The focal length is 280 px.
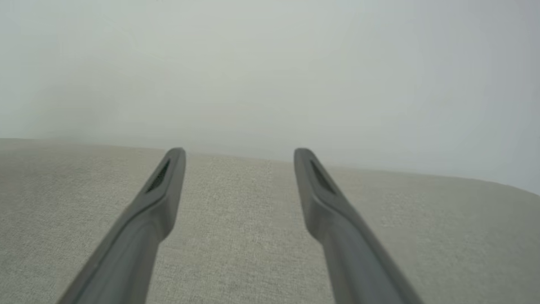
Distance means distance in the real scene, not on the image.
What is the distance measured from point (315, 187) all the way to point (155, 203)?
49 millimetres

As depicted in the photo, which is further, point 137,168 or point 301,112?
point 301,112

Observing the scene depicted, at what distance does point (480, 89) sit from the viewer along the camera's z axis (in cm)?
52.4

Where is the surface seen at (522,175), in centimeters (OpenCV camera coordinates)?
(50.5, 4.6, 59.7)

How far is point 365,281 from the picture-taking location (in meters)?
0.07

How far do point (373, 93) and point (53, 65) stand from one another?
0.70m

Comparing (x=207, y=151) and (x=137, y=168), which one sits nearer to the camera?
(x=137, y=168)

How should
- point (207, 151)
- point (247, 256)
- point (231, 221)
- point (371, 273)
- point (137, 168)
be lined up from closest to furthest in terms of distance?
point (371, 273) → point (247, 256) → point (231, 221) → point (137, 168) → point (207, 151)

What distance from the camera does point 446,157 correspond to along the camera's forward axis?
1.943ft

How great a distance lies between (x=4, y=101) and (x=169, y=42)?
523 mm

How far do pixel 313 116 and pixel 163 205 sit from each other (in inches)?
20.19

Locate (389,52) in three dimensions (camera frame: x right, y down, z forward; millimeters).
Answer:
(210, -176, 505)

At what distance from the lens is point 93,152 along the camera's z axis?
1.488ft

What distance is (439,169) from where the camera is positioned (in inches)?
23.78

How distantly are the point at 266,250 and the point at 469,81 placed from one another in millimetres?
481

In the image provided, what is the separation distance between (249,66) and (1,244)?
458 millimetres

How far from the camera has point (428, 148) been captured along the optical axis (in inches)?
23.02

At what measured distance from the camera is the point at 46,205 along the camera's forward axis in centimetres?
31.8

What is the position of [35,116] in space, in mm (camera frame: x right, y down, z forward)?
(-618, -93, 645)

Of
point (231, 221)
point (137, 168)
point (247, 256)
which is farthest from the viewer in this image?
point (137, 168)

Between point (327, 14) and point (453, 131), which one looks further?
point (453, 131)

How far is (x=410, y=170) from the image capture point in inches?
24.00

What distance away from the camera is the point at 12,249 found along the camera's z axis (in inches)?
10.20
